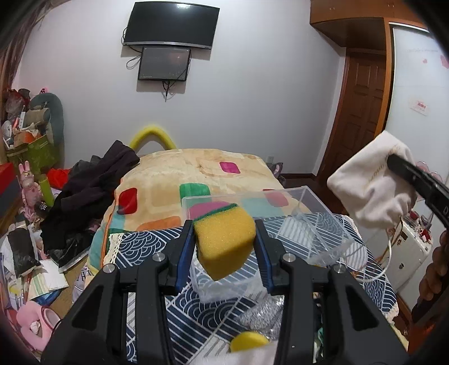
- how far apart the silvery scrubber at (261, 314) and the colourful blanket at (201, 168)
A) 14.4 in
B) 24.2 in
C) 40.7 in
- B
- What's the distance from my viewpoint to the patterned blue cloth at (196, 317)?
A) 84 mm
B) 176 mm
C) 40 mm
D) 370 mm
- B
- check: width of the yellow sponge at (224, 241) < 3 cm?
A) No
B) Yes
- A
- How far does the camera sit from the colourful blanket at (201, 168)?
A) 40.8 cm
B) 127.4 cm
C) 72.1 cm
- C
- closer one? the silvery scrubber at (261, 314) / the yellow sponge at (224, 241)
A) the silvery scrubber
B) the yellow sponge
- B
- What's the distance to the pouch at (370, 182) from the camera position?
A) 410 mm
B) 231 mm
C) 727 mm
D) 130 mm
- D
